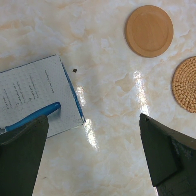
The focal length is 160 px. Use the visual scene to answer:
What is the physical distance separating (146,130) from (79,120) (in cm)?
13.3

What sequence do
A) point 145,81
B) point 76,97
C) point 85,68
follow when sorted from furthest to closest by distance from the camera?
point 145,81, point 85,68, point 76,97

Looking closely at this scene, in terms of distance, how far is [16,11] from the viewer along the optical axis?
0.247m

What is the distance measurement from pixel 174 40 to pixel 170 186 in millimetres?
282

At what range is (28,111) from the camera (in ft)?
0.747

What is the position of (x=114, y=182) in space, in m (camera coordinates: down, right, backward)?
(0.156, 0.030, -0.295)

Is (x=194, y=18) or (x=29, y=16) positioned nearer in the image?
(x=29, y=16)

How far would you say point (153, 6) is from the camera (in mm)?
282

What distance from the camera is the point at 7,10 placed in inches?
9.62

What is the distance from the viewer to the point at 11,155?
83mm

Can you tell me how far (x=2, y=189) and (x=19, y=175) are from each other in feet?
0.051

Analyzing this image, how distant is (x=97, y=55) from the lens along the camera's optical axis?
0.903 feet

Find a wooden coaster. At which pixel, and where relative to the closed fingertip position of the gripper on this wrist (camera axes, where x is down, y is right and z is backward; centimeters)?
(148, 30), offset (-13.9, 9.4, -13.5)

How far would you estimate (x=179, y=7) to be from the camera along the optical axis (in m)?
0.297

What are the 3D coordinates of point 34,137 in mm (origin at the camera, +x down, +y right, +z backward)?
(29, -46, -114)

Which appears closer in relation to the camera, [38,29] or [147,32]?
[38,29]

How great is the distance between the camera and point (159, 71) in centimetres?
29.8

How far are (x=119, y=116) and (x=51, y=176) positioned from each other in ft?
0.523
